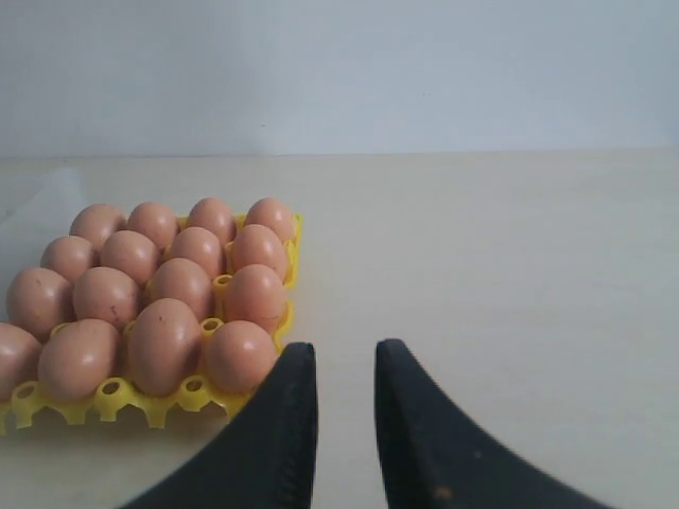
Find the depth of the tray at 149,407.
Options: 120.1 centimeters | 61.1 centimeters | 31.1 centimeters
-> 31.1 centimeters
Where along the depth axis is point 307,246, counting from the camera?
Options: 35.2 centimeters | 51.2 centimeters
-> 51.2 centimeters
What's the z-distance of the eggs at 181,282 from the camera?
Options: 52.7 centimeters | 34.7 centimeters
-> 34.7 centimeters
What depth does the camera see point 208,491 at?
Options: 6.4 centimeters | 23.1 centimeters | 12.2 centimeters
-> 6.4 centimeters
the depth at point 145,74?
Options: 17.9 centimeters | 65.8 centimeters | 34.4 centimeters
-> 65.8 centimeters
